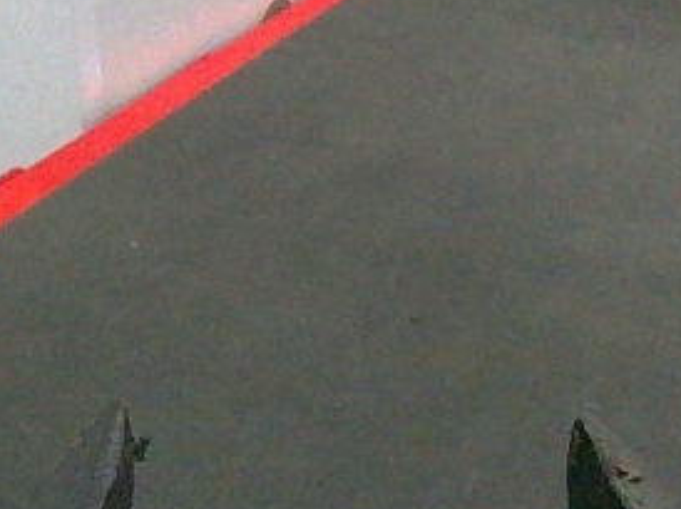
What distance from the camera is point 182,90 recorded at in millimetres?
823

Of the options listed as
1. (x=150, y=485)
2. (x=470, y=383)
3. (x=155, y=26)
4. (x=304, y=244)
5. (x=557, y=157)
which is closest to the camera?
(x=150, y=485)

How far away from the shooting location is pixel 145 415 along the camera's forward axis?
1.548 ft

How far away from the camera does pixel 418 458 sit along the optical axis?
17.88 inches

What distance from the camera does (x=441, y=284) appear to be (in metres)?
0.577

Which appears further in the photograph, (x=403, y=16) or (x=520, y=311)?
(x=403, y=16)

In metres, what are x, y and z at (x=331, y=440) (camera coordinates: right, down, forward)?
(-0.005, 0.085, 0.462)

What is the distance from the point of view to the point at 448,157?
0.722 metres

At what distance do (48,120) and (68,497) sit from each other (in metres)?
0.761

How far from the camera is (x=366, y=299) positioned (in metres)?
0.562

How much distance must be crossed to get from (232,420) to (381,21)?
597 mm

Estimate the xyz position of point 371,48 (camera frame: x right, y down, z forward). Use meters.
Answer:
(0.027, -0.189, 0.907)

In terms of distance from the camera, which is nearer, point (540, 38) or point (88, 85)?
point (88, 85)

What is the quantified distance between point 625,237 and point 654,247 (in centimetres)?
2.0

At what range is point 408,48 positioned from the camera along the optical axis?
91.5 cm

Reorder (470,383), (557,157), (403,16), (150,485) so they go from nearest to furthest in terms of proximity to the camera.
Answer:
(150,485) → (470,383) → (557,157) → (403,16)

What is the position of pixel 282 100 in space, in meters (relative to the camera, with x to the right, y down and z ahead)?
(-0.049, -0.126, 0.807)

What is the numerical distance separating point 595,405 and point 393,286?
0.451 ft

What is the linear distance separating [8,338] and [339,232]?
8.33 inches

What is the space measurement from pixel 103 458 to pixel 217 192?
1.910ft

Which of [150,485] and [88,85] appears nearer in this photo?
[150,485]

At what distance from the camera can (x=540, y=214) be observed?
65.1cm

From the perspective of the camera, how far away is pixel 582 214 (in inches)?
25.70
